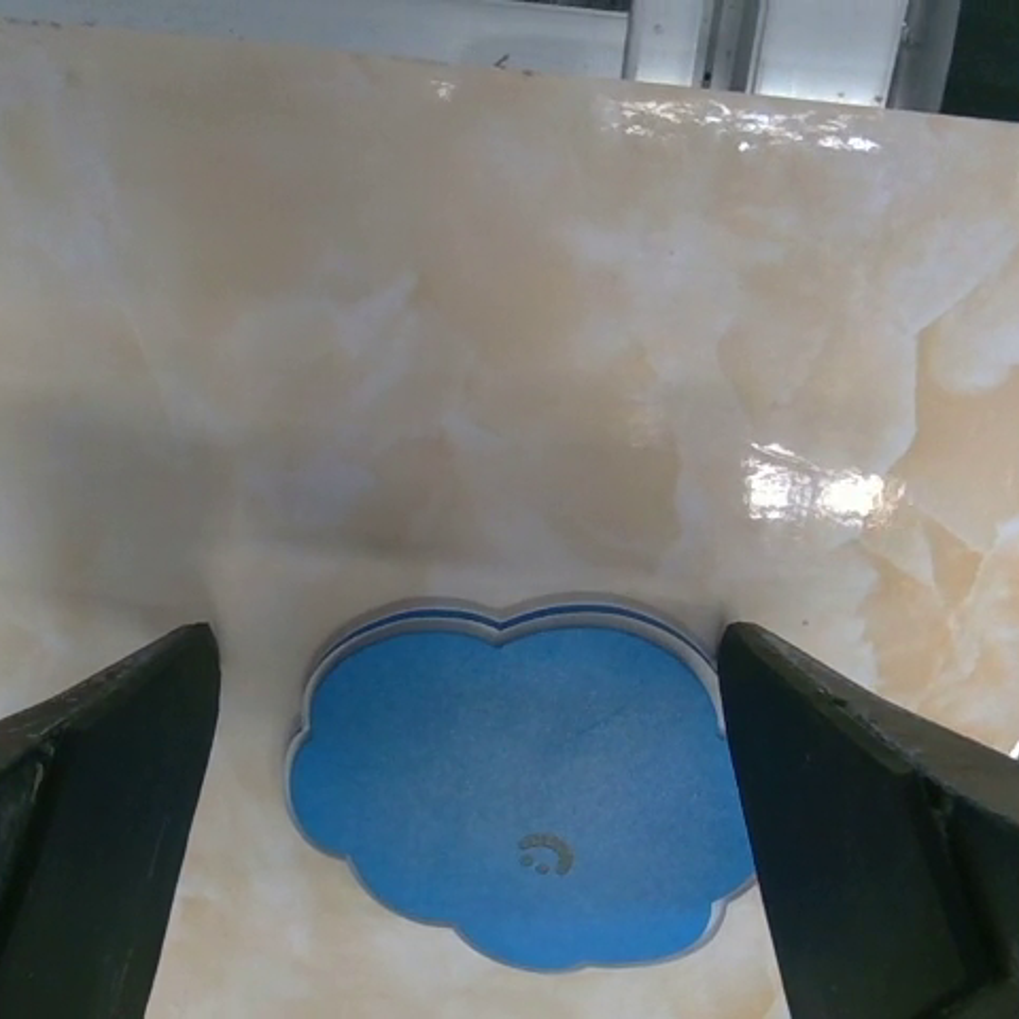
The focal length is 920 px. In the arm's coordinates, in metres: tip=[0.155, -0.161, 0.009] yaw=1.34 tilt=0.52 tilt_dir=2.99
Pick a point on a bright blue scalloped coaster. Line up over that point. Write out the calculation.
Bright blue scalloped coaster: pixel (512, 773)
Spot straight below the gripper: (467, 639)
Error right in the picture ≈ 0.008 m
Error up in the picture ≈ -0.026 m
Picture right, in the arm's axes = (cos(yaw), sin(yaw)) = (cos(1.34), sin(1.34)) = (0.229, 0.973)
Picture up, in the arm's axes = (-sin(yaw), cos(yaw)) = (-0.973, 0.229)
Move = error right × picture right + error up × picture up = 0.008 × (0.229, 0.973) + (-0.026) × (-0.973, 0.229) = (0.027, 0.002) m
Target = tip + move = (0.155, -0.161) + (0.027, 0.002) = (0.182, -0.159) m
Distance to move = √(0.027² + 0.002²) = 0.027 m
Already lined up (within 0.02 m)? 0.027 ≥ 0.02, so no
